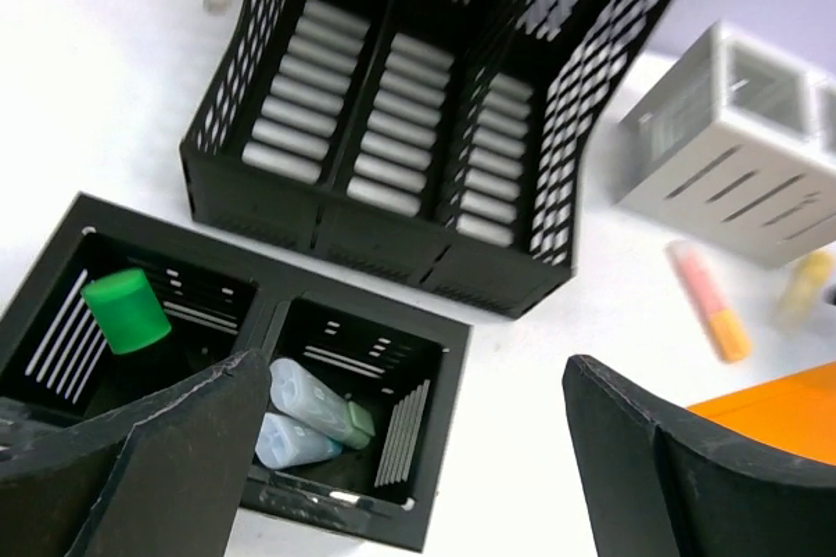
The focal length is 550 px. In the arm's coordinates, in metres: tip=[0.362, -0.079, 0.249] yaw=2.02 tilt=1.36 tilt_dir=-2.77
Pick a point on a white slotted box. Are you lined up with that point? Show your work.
White slotted box: pixel (756, 147)
Going straight down, the gripper lands at: (315, 476)
Offset right in the picture ≈ 0.298 m
Offset up in the picture ≈ 0.246 m
Picture right, in the arm's axes = (cos(yaw), sin(yaw)) = (cos(2.02), sin(2.02)) = (-0.434, 0.901)
Picture up, in the arm's axes = (-sin(yaw), cos(yaw)) = (-0.901, -0.434)
Move = offset right * picture right + offset up * picture up = 0.298 * (-0.434, 0.901) + 0.246 * (-0.901, -0.434) = (-0.351, 0.162) m
Target = tip + move = (0.362, -0.079) + (-0.351, 0.162) = (0.011, 0.083) m
Length of the move = sqrt((-0.351)^2 + 0.162^2) = 0.387 m
Lined up (within 0.02 m)? 0.387 >= 0.02, so no
